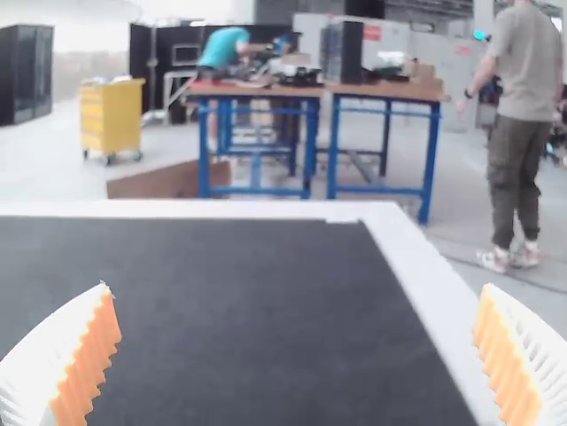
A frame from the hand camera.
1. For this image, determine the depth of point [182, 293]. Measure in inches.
27.1in
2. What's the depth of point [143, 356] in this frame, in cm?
52.9cm
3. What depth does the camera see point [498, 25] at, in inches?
92.2in
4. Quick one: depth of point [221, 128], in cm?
420.8cm
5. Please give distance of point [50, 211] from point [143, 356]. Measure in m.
0.668m
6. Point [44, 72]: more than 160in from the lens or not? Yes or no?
yes
